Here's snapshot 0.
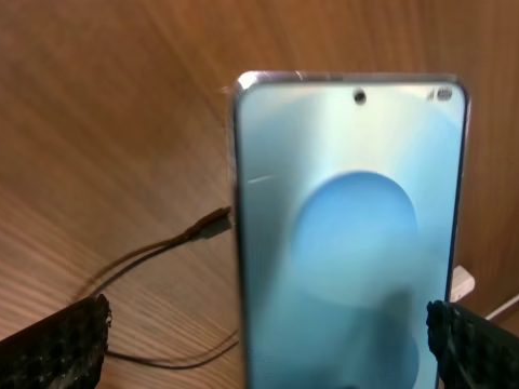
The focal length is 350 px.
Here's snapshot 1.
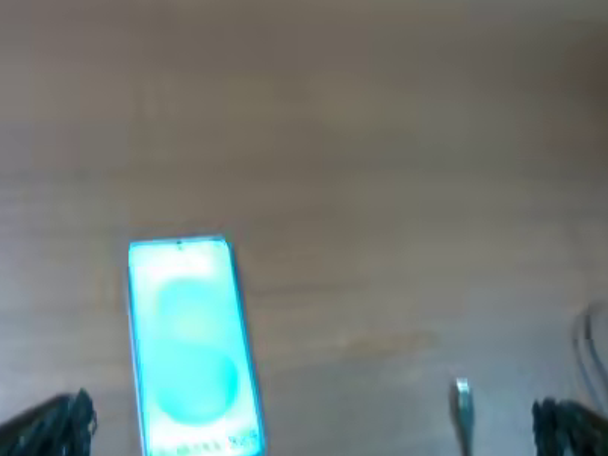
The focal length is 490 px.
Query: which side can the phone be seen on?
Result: Left
